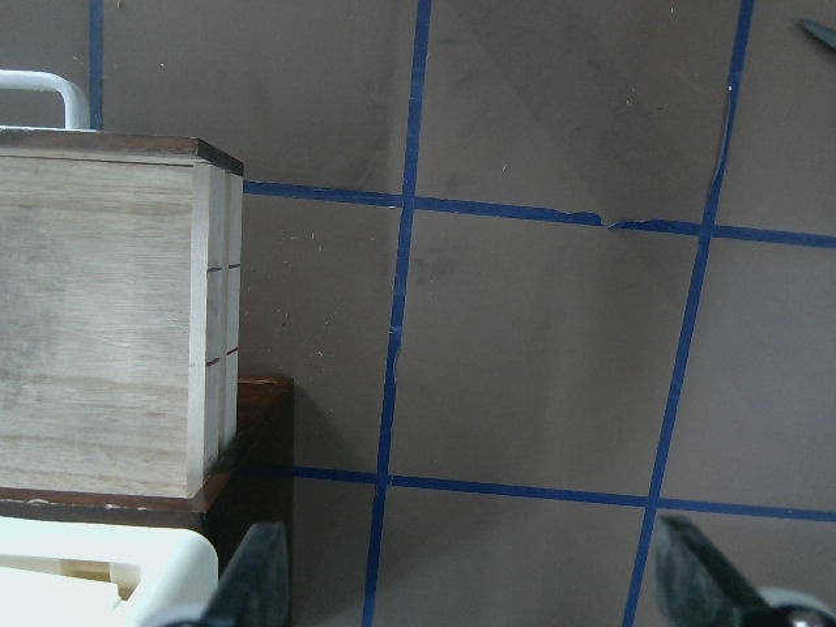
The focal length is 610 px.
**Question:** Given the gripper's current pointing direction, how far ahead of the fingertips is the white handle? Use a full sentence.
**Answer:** The gripper's remaining advance to be level with the white handle is 17.8 cm.

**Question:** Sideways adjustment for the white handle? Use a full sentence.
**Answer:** To be in line with the white handle, the fingertips should slide 23.1 cm left.

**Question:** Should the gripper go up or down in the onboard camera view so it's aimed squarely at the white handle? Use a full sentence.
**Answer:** Aiming the end effector at the white handle requires, in the camera image, a move up.

